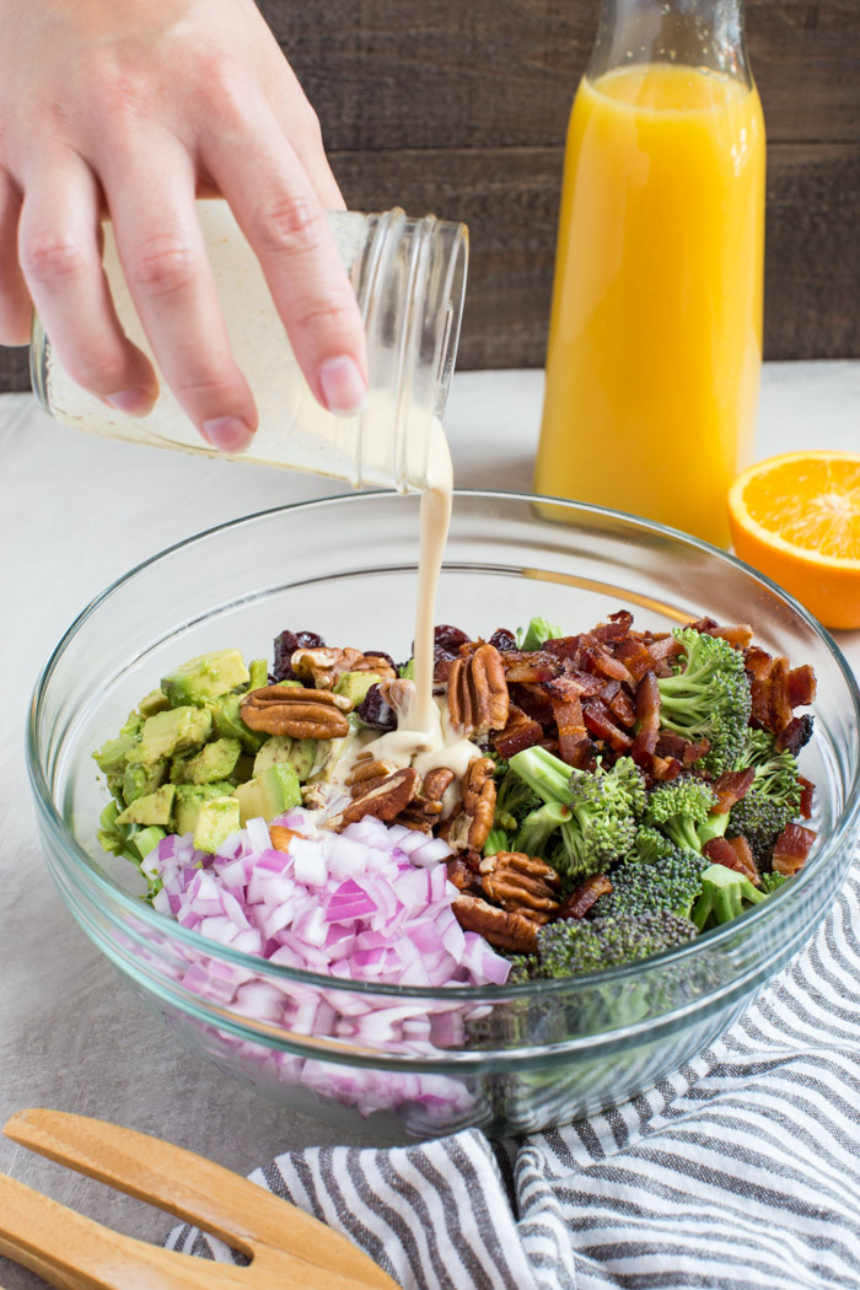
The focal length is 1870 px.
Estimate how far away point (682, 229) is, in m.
0.697
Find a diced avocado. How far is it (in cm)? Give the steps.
Position in the image: (205, 677)
Edge pixels: (165, 693), (243, 664)
Apparent size = sqrt((243 - 165)**2 + (693 - 664)**2) = 83 px
Real size ~ 2.7 cm
Depth = focal length * real size / apparent size = 1870 * 2.7 / 83 = 60.8 cm
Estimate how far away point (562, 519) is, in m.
0.671
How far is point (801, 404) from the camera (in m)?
0.901
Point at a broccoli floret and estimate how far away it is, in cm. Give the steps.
Position in the image: (607, 940)
Edge pixels: (538, 953), (694, 926)
Apparent size = sqrt((694 - 538)**2 + (953 - 926)**2) = 158 px
Real size ~ 4.4 cm
Depth = focal length * real size / apparent size = 1870 * 4.4 / 158 = 52.1 cm
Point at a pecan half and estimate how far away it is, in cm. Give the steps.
Position in the image: (296, 713)
Edge pixels: (240, 705), (345, 718)
Apparent size = sqrt((345 - 240)**2 + (718 - 705)**2) = 106 px
Real size ~ 3.4 cm
Depth = focal length * real size / apparent size = 1870 * 3.4 / 106 = 60.0 cm
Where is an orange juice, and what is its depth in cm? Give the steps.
Position in the image: (655, 299)
Edge pixels: (644, 515), (671, 66)
Apparent size = sqrt((671 - 644)**2 + (515 - 66)**2) = 450 px
Real size ~ 17.3 cm
Depth = focal length * real size / apparent size = 1870 * 17.3 / 450 = 71.9 cm
